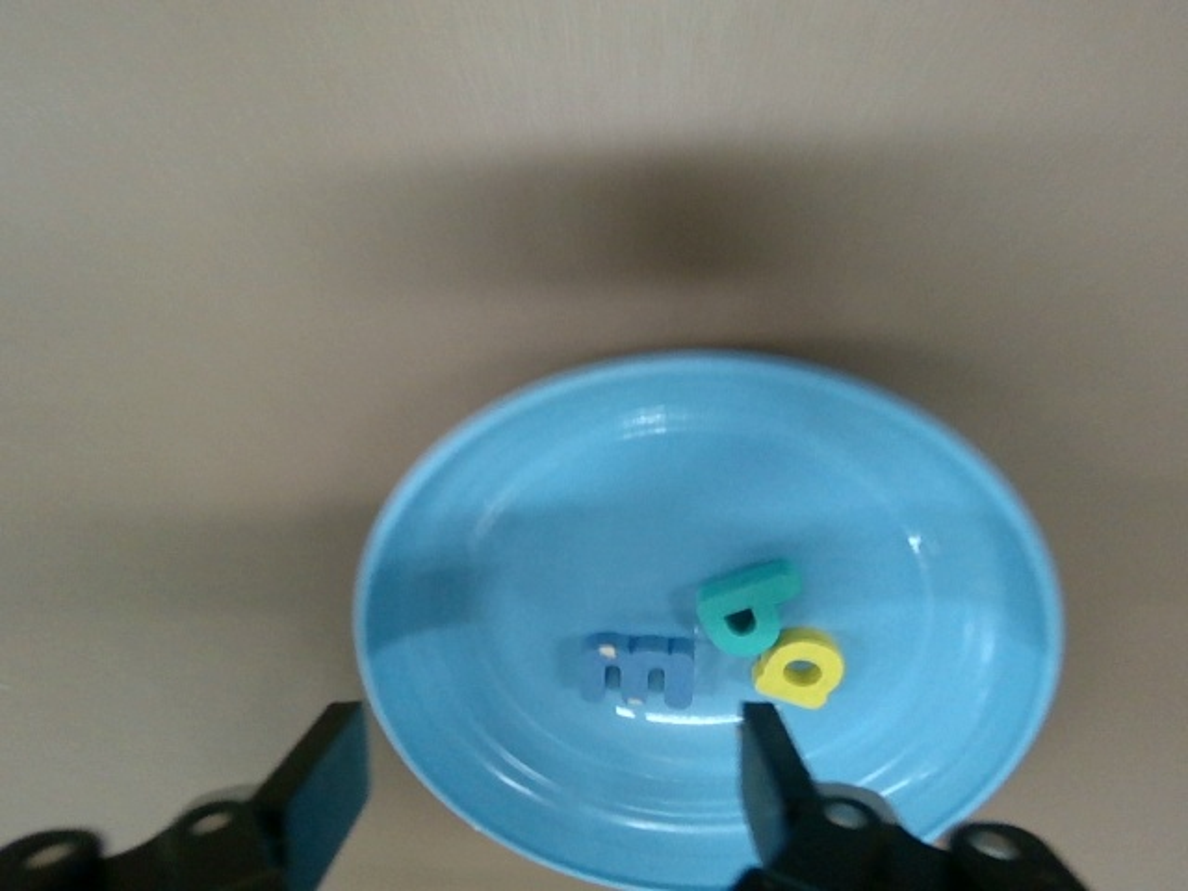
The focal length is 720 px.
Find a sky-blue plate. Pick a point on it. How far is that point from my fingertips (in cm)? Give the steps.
Where the fingertips would meet: at (554, 725), depth ≈ 16.4 cm
Sky-blue plate: at (557, 483), depth ≈ 20.6 cm
Forward = object depth − fingertip depth = 20.6 − 16.4 = 4.2 cm
Right of the fingertips ≈ -0.2 cm
Down from the fingertips ≈ -5.4 cm
Straight-line distance = √(forward² + right² + down²) = √(4.2² + (-0.2)² + (-5.4)²) = 6.8 cm
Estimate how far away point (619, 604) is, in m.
0.223
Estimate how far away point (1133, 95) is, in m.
0.160
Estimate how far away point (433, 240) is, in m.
0.187
